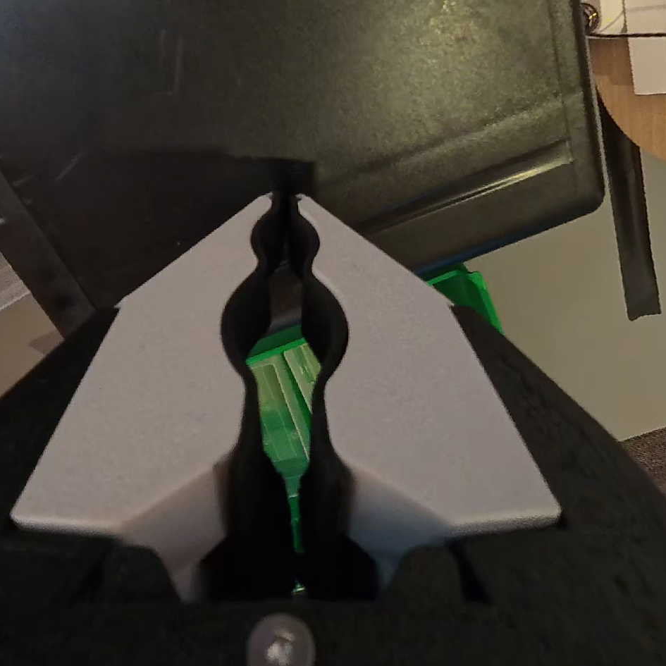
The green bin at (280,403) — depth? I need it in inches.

approx. 18.6 inches

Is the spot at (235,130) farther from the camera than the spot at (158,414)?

yes

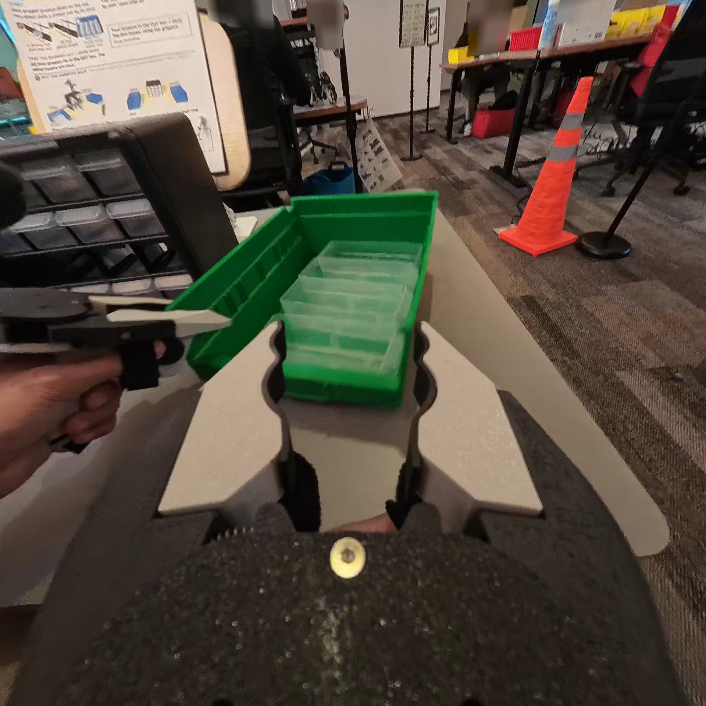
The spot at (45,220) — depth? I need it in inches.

approx. 13.2 inches

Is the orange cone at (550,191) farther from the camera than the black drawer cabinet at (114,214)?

yes

